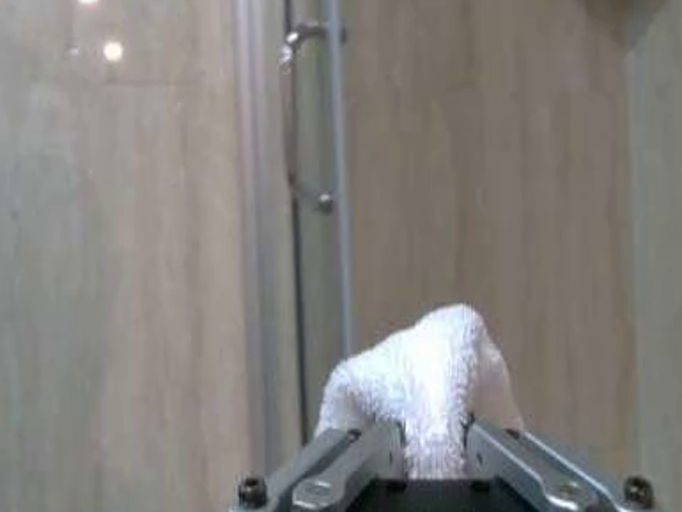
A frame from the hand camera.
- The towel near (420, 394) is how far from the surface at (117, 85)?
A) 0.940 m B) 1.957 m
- A) 0.940 m
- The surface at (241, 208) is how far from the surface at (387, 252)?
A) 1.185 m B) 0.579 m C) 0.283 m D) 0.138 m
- C) 0.283 m
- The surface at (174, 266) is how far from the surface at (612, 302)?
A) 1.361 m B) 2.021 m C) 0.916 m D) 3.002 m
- C) 0.916 m
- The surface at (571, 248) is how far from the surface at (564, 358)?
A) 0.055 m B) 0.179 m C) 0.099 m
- B) 0.179 m
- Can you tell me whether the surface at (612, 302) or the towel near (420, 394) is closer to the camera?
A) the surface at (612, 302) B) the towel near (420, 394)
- B) the towel near (420, 394)
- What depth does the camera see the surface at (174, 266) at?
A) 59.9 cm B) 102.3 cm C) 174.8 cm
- B) 102.3 cm
